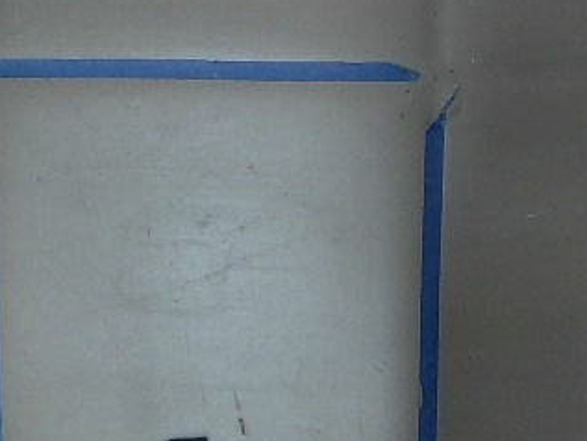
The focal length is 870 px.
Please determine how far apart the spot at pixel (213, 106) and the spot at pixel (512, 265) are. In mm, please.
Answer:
about 178 mm
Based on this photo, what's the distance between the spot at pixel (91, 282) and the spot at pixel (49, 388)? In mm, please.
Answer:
about 66 mm
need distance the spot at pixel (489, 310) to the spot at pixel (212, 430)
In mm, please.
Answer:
about 168 mm
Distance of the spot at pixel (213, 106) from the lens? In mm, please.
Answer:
about 454 mm
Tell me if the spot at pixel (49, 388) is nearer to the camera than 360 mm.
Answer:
no
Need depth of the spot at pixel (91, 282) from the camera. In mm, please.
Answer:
about 483 mm
